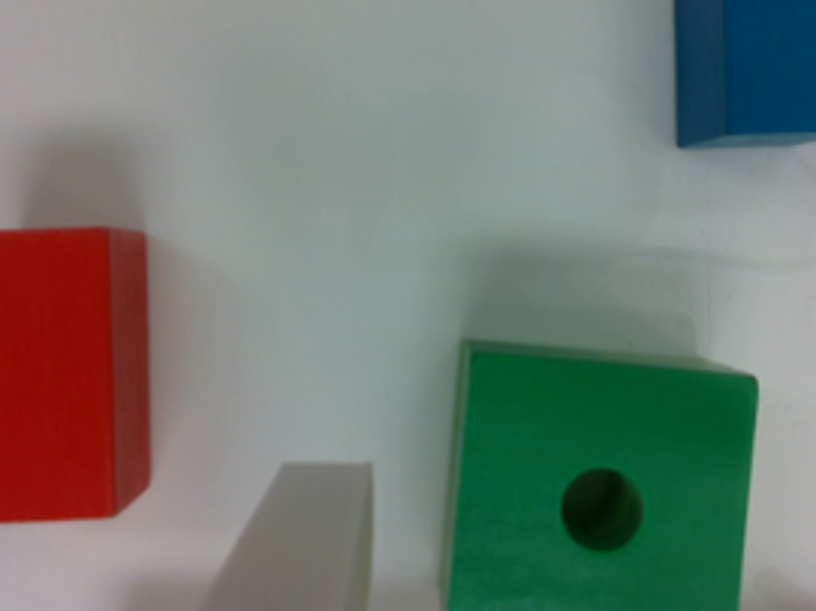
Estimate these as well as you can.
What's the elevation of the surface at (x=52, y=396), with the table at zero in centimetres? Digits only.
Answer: 3.0
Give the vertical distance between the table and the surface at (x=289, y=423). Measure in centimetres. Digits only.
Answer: 0.0
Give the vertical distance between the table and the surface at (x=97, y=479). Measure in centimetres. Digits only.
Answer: 3.0
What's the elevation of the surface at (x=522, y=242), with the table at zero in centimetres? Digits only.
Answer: 0.0
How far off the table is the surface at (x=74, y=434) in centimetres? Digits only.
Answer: 3.0
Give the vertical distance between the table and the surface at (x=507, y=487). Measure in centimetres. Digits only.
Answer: 2.9
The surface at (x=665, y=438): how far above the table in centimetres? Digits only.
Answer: 3.0
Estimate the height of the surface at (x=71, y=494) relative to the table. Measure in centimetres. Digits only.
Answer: 3.0
